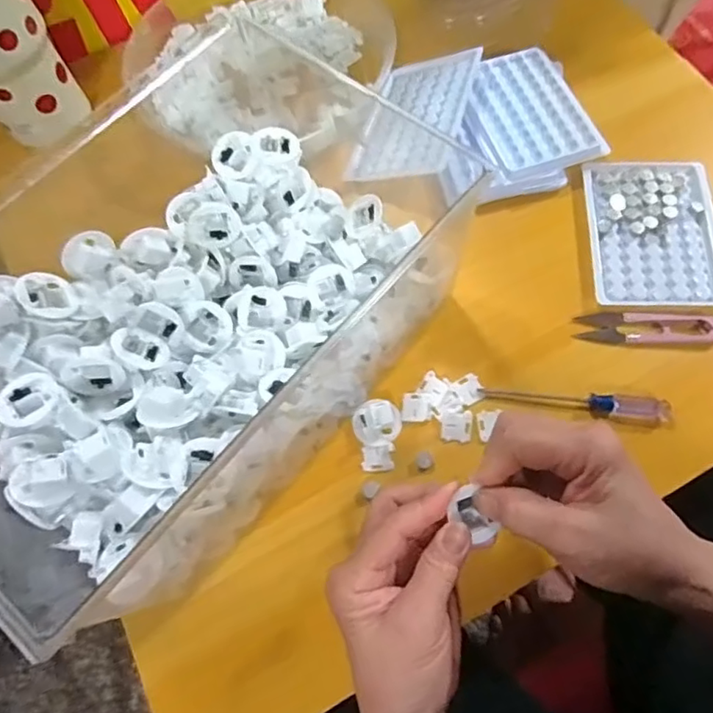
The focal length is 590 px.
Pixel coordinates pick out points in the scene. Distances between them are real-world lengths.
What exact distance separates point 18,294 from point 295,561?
22.7 centimetres

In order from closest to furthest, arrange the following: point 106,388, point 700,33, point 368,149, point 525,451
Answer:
point 525,451 → point 106,388 → point 368,149 → point 700,33

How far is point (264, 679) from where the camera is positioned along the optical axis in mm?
359

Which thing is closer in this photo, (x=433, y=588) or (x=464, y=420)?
(x=433, y=588)

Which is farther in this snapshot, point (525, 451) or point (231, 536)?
point (231, 536)

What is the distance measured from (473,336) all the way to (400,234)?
9.4 centimetres

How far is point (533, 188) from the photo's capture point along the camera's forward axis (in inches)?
17.85

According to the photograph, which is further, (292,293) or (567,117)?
(567,117)

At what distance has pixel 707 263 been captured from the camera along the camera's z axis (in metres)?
0.413

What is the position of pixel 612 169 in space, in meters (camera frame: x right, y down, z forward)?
(0.208, -0.151, 0.452)

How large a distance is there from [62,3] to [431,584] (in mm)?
573

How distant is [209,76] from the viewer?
21.18 inches

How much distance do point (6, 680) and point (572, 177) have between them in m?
0.949

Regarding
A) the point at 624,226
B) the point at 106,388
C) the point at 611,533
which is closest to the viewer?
the point at 611,533

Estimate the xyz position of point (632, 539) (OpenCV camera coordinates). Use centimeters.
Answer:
(12.9, 8.5, 26.3)

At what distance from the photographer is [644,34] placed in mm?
510

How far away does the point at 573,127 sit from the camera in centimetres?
45.5

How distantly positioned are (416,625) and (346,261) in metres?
0.231

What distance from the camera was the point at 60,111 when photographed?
0.520 meters

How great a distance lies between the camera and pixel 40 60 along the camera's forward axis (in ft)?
1.605

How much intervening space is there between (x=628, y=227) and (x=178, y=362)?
337mm

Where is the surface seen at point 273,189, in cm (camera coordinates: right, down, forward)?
(-5.8, -12.1, 43.3)

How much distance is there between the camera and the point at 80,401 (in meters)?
0.367
